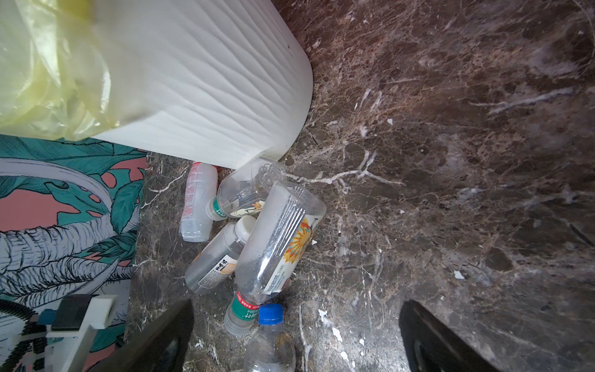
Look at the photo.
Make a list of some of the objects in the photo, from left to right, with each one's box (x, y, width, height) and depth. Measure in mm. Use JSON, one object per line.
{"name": "white trash can", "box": [95, 0, 218, 169], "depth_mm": 204}
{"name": "clear plastic bottle", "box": [179, 162, 39, 80], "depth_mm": 355}
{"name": "clear plastic bottle", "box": [185, 216, 71, 79], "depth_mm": 303}
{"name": "clear plastic bottle", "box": [206, 155, 81, 66], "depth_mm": 282}
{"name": "clear plastic bottle", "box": [224, 181, 102, 155], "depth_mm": 230}
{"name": "clear plastic bottle", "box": [244, 304, 52, 68], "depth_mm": 256}

